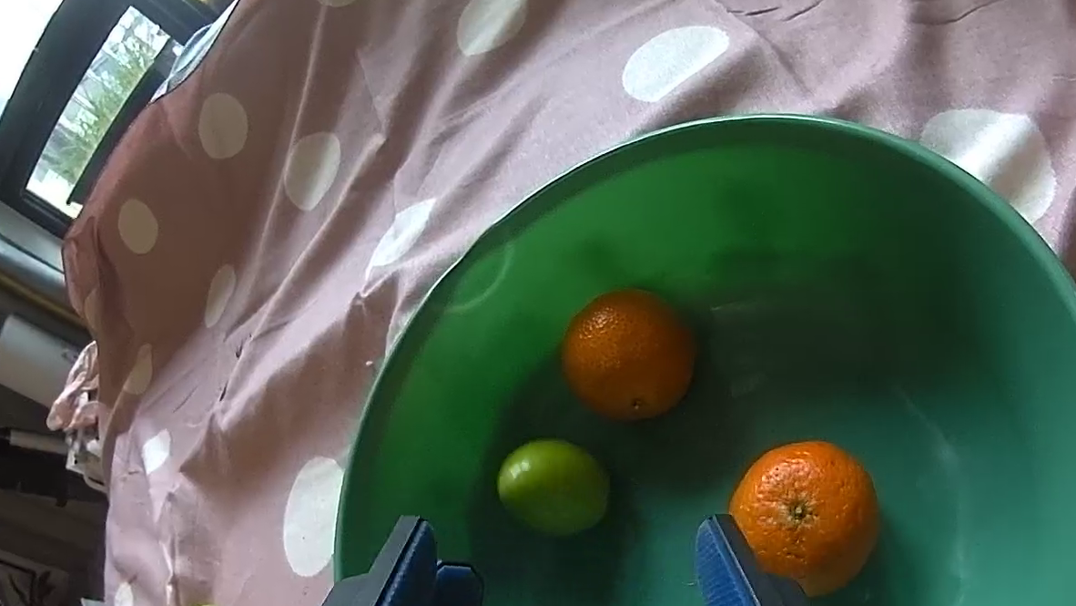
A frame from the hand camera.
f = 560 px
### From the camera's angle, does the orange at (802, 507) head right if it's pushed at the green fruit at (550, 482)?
No

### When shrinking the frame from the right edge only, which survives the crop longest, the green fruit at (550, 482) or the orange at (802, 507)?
The green fruit

